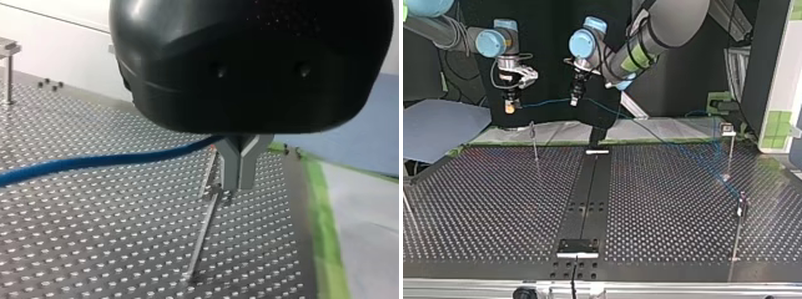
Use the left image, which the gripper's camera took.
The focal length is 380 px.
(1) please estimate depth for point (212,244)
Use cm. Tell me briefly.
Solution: The z-distance from the camera to point (212,244) is 47.8cm.
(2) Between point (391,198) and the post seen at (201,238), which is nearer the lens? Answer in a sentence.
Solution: Looking at the post seen at (201,238) and point (391,198), what sits nearer the lens is the post seen at (201,238).
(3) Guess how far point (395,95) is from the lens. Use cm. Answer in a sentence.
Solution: Judging by eye, point (395,95) is 108.5cm from the camera.
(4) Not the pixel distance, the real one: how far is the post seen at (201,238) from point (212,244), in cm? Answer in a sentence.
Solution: Measured point to point, the post seen at (201,238) and point (212,244) are 9.0cm apart.
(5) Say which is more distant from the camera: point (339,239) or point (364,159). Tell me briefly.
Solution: For point (339,239) versus point (364,159), the deeper object is point (364,159).
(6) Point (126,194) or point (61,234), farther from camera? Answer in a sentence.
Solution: Comparing how far point (126,194) and point (61,234) are from the camera, the farther is point (126,194).
